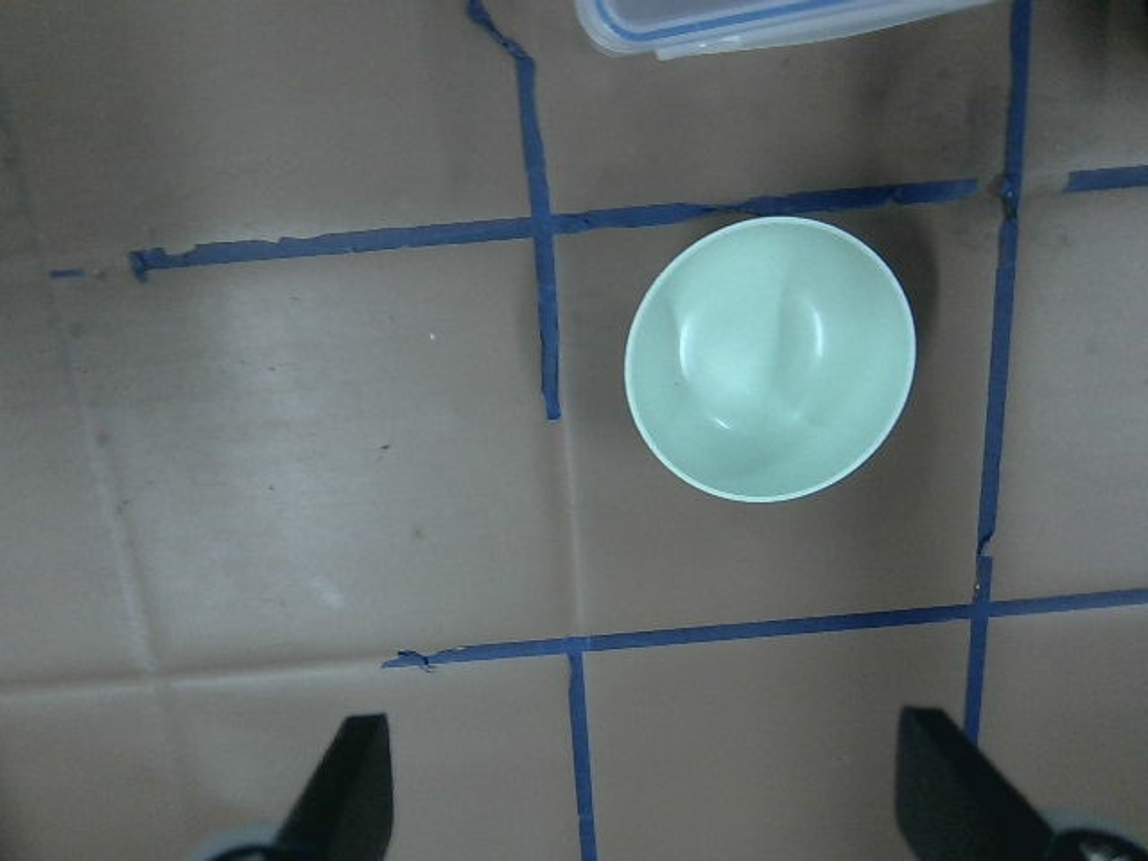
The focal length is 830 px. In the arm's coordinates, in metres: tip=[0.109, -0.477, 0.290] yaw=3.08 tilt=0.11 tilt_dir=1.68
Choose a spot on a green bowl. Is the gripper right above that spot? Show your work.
Green bowl: pixel (772, 348)
Going straight down, the gripper lands at: (589, 420)
Error right in the image ~ 0.094 m
Error up in the image ~ 0.036 m
Image right, in the arm's axes = (cos(yaw), sin(yaw)) = (cos(3.08), sin(3.08)) = (-0.998, 0.062)
Image up, in the arm's axes = (-sin(yaw), cos(yaw)) = (-0.062, -0.998)
Move = error right * image right + error up * image up = 0.094 * (-0.998, 0.062) + 0.036 * (-0.062, -0.998) = (-0.096, -0.030) m
Goal = tip + move = (0.109, -0.477) + (-0.096, -0.030) = (0.013, -0.507) m
Distance to move = sqrt((-0.096)**2 + (-0.030)**2) = 0.101 m
Lined up (within 0.02 m)? 0.101 >= 0.02, so no
